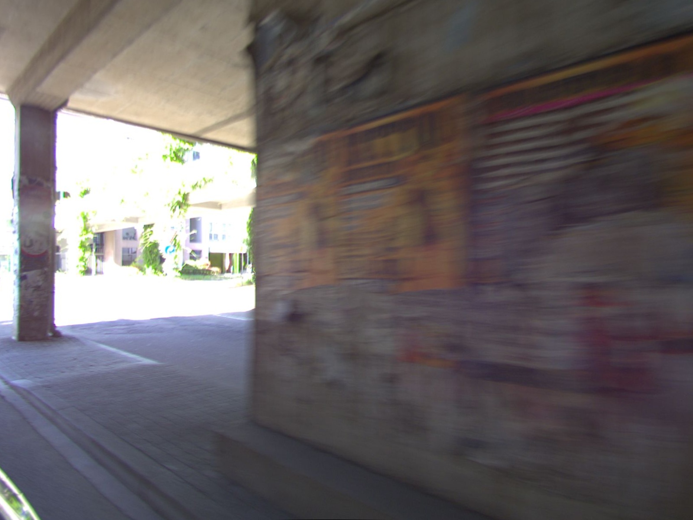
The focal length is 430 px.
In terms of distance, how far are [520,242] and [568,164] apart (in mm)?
338

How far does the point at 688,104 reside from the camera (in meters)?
1.45

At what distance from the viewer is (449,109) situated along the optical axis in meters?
2.00

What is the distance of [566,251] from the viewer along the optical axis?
1.71 metres

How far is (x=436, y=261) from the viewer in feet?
6.63

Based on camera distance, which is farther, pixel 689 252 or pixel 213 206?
pixel 213 206

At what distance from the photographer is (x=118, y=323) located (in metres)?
11.2

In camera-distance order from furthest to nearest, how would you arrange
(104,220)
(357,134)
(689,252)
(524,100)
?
(104,220), (357,134), (524,100), (689,252)

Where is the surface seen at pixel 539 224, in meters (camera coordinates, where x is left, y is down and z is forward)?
(-0.78, -0.14, 1.76)

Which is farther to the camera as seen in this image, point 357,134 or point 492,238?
point 357,134

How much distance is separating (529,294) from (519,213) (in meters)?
0.33

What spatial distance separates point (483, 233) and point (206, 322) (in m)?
10.7

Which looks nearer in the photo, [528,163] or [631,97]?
[631,97]

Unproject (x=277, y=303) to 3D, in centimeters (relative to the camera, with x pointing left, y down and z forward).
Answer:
(266, 163, 1649)

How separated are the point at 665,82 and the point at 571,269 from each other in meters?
0.68

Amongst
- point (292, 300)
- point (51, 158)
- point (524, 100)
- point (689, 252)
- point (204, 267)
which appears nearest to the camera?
point (689, 252)

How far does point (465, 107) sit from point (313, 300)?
12.3 m

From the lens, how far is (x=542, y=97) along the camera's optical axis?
1.75 m

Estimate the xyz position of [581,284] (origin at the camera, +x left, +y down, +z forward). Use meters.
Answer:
(-0.88, 0.09, 1.66)

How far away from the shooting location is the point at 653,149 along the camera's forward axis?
1515 millimetres

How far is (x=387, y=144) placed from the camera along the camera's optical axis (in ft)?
7.29

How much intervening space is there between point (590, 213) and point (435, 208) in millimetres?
627

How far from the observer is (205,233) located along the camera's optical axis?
1916 inches
